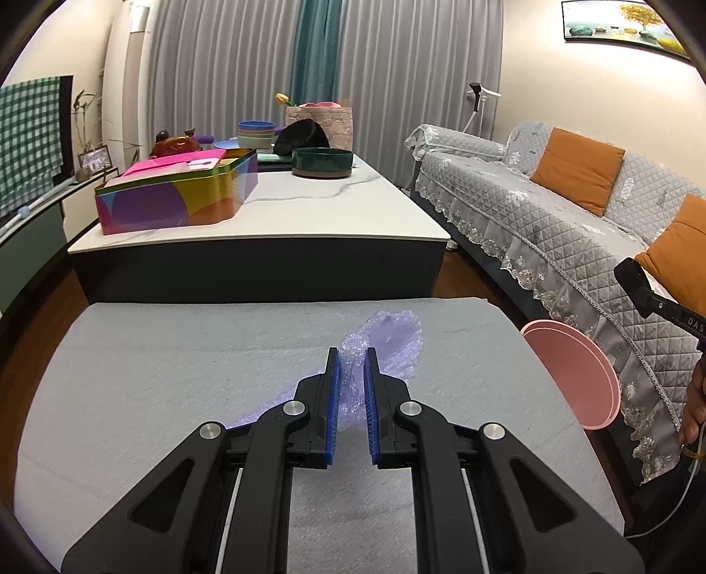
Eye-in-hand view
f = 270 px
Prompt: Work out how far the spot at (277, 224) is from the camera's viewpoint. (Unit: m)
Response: 0.326

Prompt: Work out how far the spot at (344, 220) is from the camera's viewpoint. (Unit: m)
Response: 0.354

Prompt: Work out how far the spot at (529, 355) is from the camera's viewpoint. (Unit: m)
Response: 0.308

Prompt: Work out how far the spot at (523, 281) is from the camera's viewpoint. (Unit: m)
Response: 0.768

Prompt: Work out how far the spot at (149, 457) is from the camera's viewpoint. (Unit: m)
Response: 0.156

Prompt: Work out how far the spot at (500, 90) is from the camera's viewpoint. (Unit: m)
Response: 1.643

